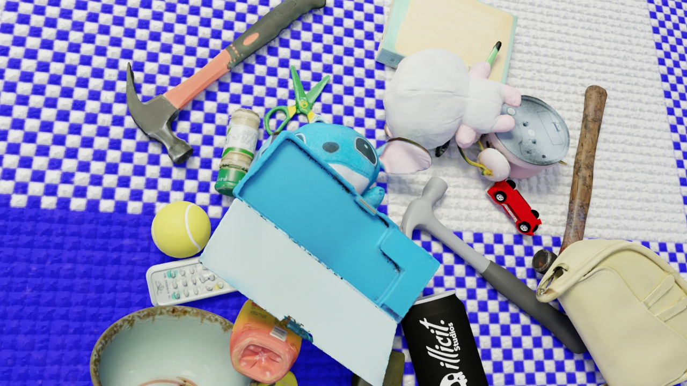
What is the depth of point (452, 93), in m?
0.608
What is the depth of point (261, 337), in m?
0.510
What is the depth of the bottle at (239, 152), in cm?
61.9
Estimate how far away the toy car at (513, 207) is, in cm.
70.0
